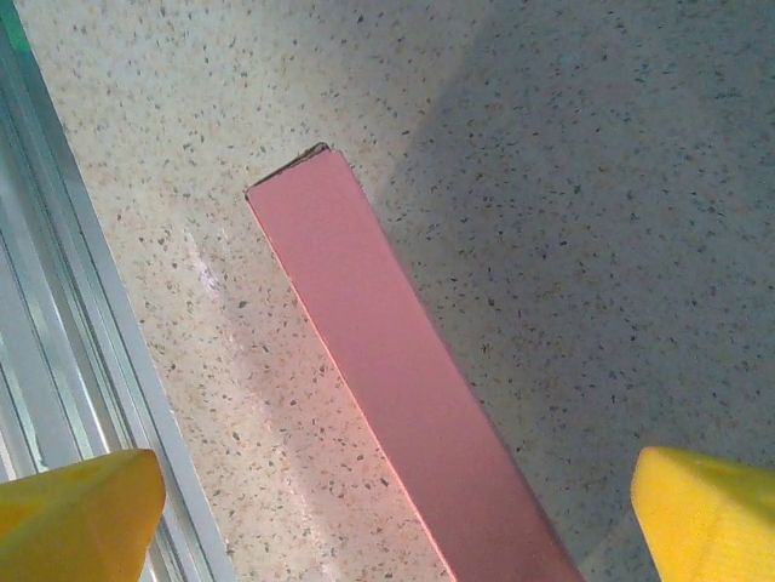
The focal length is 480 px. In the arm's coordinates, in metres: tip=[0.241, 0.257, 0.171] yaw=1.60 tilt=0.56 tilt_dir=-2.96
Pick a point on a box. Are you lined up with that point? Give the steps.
Box: at (388, 387)
Where the gripper would land: (406, 442)
Offset right in the image ≈ -0.005 m
Offset up in the image ≈ 0.014 m
Image right, in the arm's axes = (cos(yaw), sin(yaw)) = (cos(1.60), sin(1.60)) = (-0.029, 1.000)
Image up, in the arm's axes = (-sin(yaw), cos(yaw)) = (-1.000, -0.029)
Move = offset right × image right + offset up × image up = -0.005 × (-0.029, 1.000) + 0.014 × (-1.000, -0.029) = (-0.014, -0.005) m
Target = tip + move = (0.241, 0.257) + (-0.014, -0.005) = (0.227, 0.252) m
Distance to move = √((-0.014)² + (-0.005)²) = 0.015 m
Lined up (within 0.02 m)? 0.015 < 0.02, so yes
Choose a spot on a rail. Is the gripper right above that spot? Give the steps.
Rail: at (49, 303)
Where the gripper would land: (406, 442)
Offset right in the image ≈ -0.225 m
Offset up in the image ≈ 0.051 m
Image right, in the arm's axes = (cos(yaw), sin(yaw)) = (cos(1.60), sin(1.60)) = (-0.029, 1.000)
Image up, in the arm's axes = (-sin(yaw), cos(yaw)) = (-1.000, -0.029)
Move = offset right × image right + offset up × image up = -0.225 × (-0.029, 1.000) + 0.051 × (-1.000, -0.029) = (-0.044, -0.226) m
Target = tip + move = (0.241, 0.257) + (-0.044, -0.226) = (0.197, 0.031) m
Distance to move = √((-0.044)² + (-0.226)²) = 0.230 m
Lined up (within 0.02 m)? 0.230 ≥ 0.02, so no
